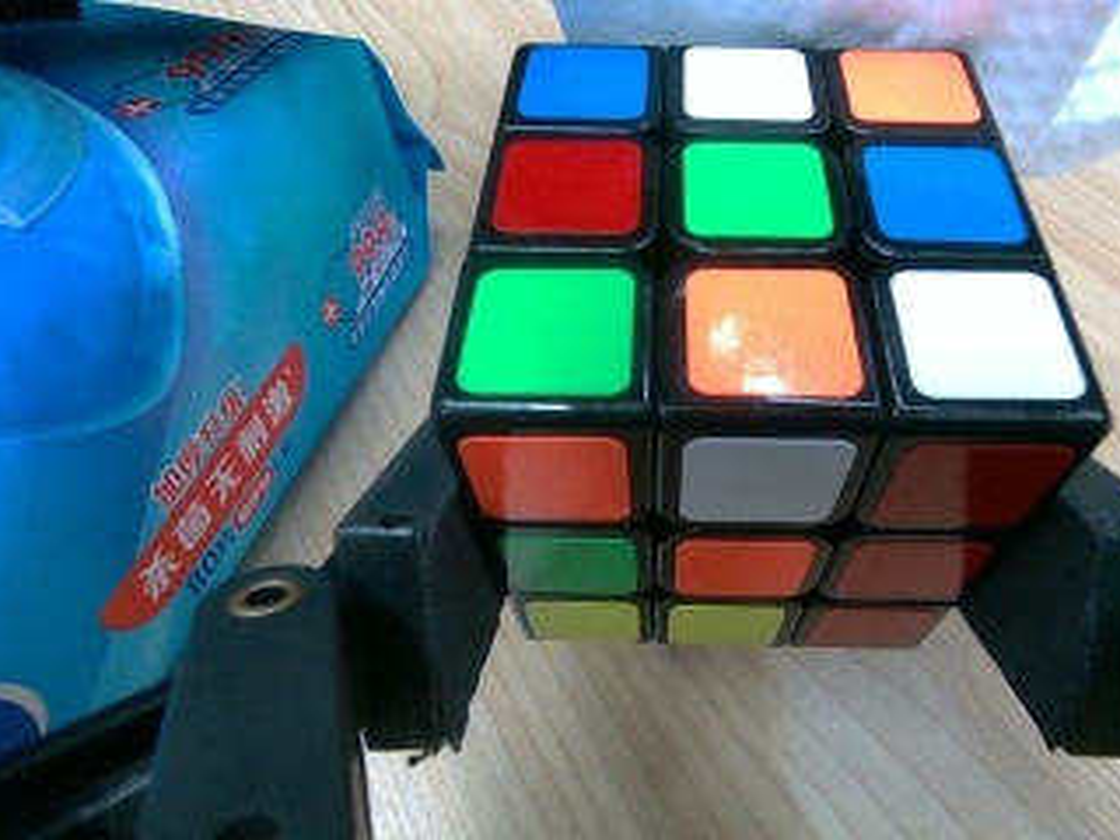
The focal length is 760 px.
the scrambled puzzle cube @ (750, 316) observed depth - 2.5 inches
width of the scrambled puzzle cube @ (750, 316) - 2.0 inches
